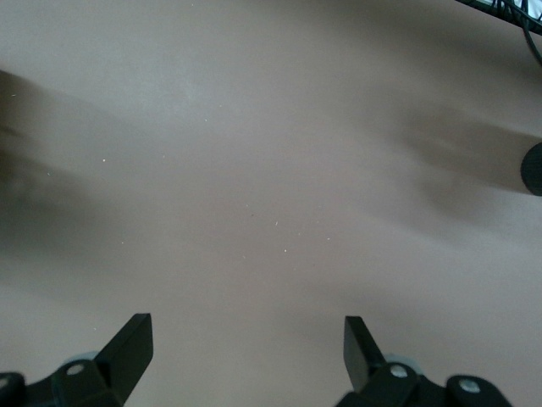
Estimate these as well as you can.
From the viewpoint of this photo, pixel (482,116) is 22 in away.
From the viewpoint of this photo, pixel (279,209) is 22 in away.
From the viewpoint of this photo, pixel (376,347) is 5 in away.
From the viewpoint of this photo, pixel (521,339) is 23 in away.
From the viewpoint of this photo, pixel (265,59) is 22 in away.
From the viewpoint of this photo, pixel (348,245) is 23 in away.
